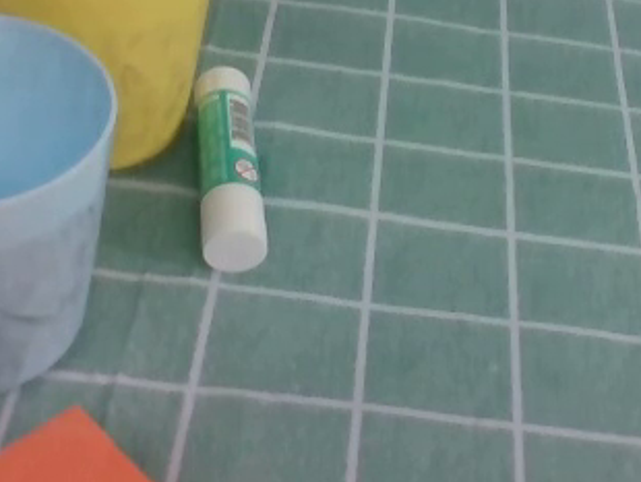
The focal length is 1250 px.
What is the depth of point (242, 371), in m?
0.378
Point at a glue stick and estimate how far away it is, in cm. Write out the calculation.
Location: (234, 243)
Edge pixels: (200, 170), (258, 168)
Size in pixels = sqrt((258 - 200)^2 + (170 - 168)^2) = 58 px
Physical size: about 1.9 cm
Distance from the camera = focal length * physical size / size in pixels = 1250 * 1.9 / 58 = 40.9 cm
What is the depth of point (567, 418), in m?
0.386
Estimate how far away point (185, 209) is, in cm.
42.5
